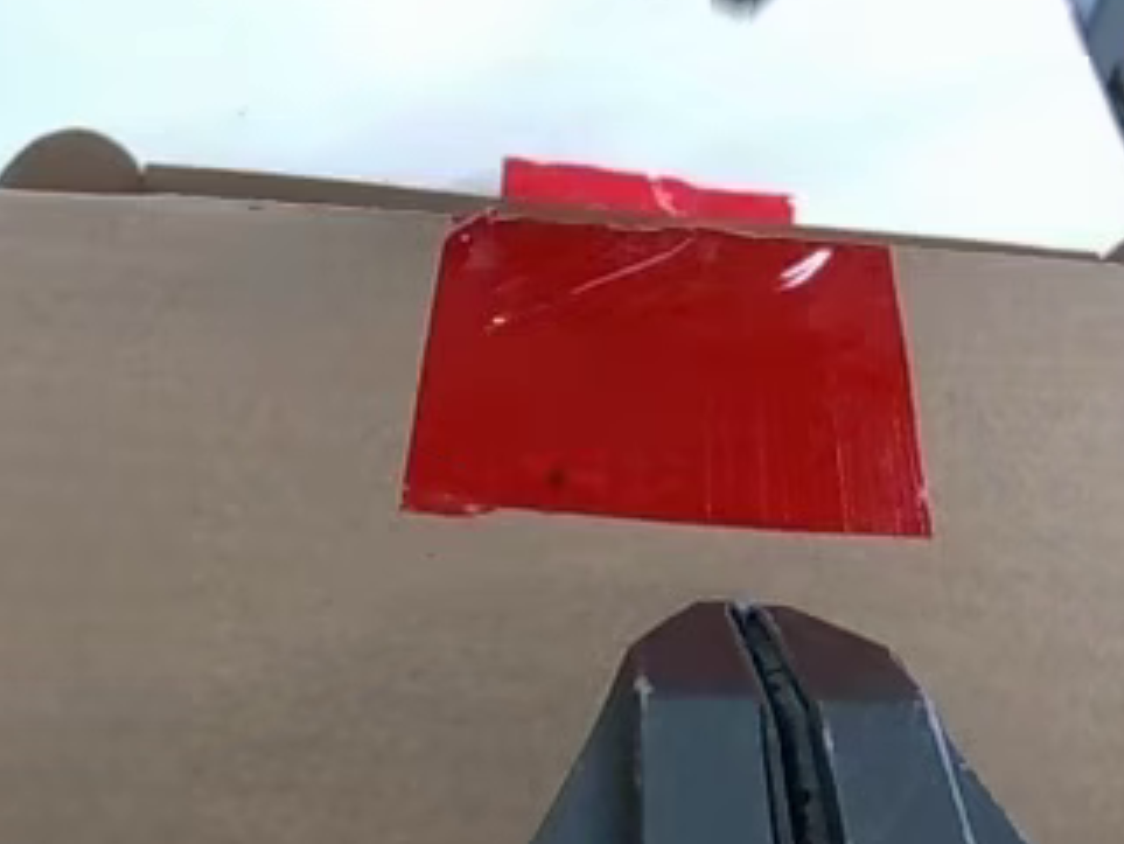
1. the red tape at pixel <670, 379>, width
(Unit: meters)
around 0.045 m
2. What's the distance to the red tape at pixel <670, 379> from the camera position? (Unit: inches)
around 5.0 in
